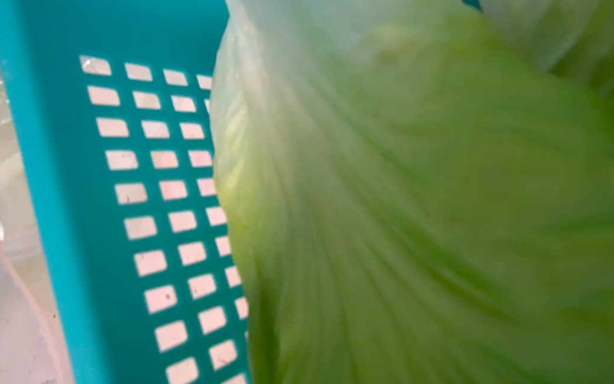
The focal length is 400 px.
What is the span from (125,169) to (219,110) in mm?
33

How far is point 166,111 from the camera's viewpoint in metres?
0.147

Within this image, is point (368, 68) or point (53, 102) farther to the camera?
point (53, 102)

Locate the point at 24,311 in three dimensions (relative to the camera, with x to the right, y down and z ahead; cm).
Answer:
(-21.1, 8.4, 33.2)

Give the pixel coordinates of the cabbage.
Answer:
(427, 258)

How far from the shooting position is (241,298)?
140 mm

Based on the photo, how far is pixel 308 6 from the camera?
0.114m

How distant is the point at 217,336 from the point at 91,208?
0.164 feet

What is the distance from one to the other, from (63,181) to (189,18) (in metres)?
0.073

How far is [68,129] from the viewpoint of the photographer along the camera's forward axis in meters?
0.122

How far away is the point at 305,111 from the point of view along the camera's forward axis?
0.330 feet

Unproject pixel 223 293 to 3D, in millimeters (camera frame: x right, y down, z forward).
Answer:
(-26, 31, 136)

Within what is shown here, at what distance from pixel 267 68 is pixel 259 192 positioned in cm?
3.0

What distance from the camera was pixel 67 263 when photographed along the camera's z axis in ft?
0.367

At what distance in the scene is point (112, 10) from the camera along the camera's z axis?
5.54 inches

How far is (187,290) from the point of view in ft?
0.420
